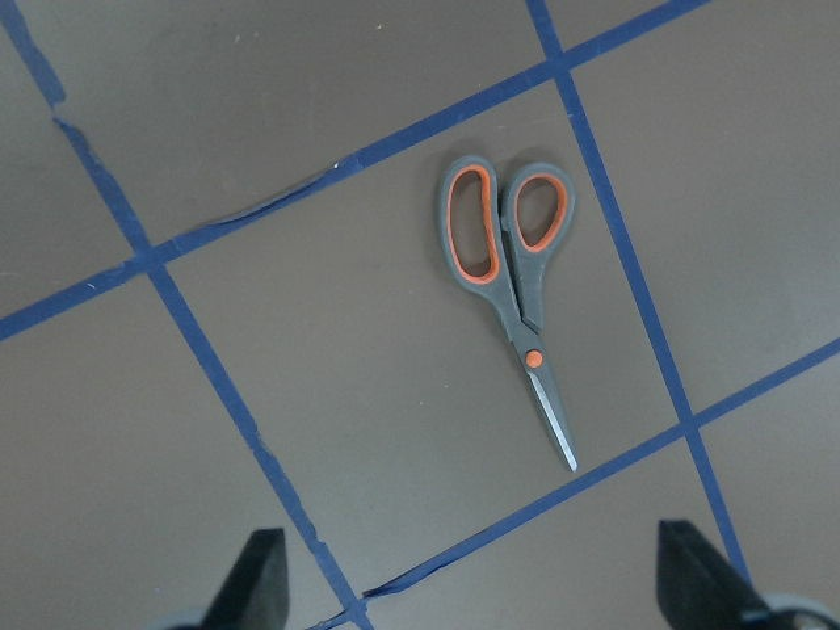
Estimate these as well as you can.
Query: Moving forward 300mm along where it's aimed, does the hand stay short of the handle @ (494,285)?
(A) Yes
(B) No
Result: B
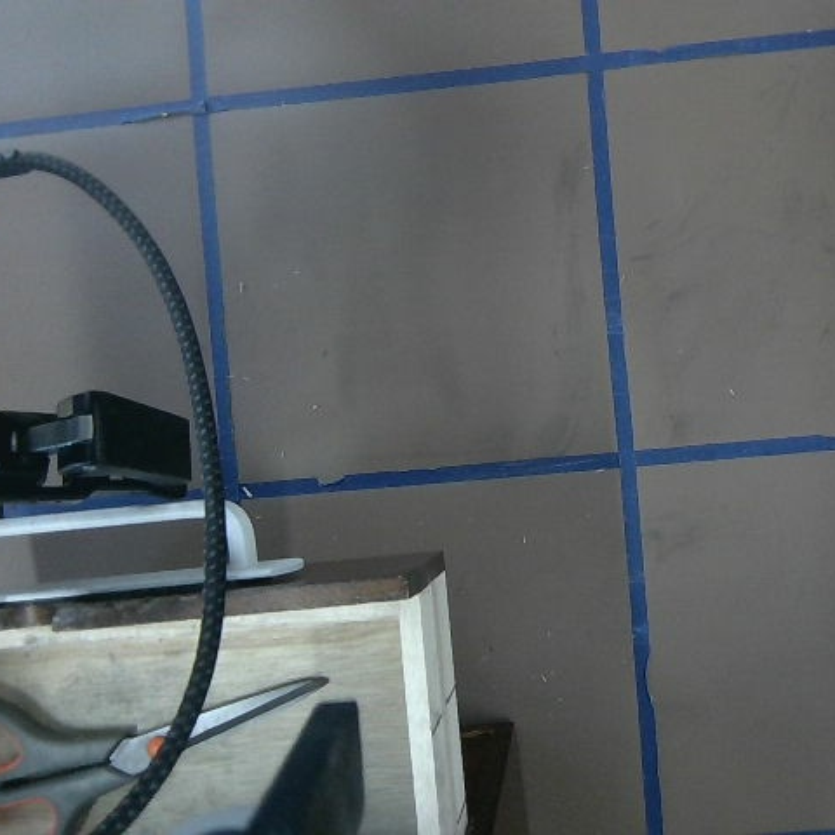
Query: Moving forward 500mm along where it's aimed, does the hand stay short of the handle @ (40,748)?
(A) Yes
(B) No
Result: B
